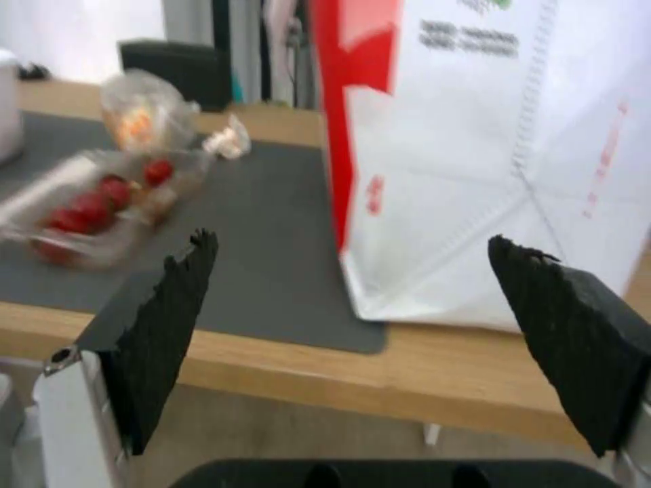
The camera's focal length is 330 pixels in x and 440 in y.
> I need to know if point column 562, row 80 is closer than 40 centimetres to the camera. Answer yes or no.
yes
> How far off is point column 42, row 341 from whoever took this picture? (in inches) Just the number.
9.9
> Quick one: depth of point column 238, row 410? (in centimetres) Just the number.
115.0
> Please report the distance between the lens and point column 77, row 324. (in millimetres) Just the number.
253
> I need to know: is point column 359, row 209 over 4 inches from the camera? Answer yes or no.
yes
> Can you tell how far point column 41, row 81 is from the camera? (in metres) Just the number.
0.797
